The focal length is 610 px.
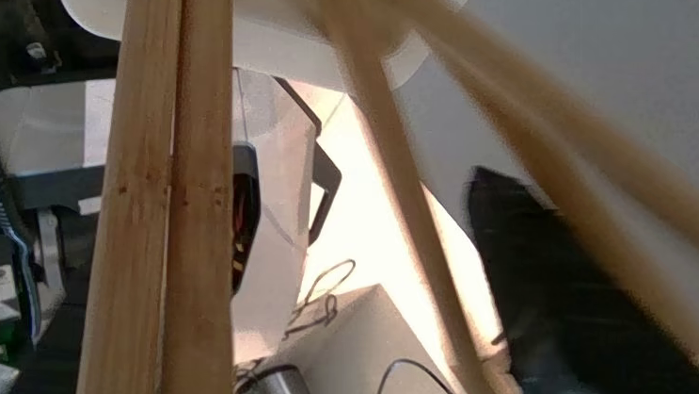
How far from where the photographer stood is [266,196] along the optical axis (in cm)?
68.9

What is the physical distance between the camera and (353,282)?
145.3cm

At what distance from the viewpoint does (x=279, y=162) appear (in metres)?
0.661

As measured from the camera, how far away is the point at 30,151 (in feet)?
1.580

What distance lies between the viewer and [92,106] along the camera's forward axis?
480 mm

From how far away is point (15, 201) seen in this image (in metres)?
0.514

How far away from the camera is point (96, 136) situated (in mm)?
504

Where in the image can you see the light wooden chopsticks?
(172,210)

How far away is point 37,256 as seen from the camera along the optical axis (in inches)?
24.44
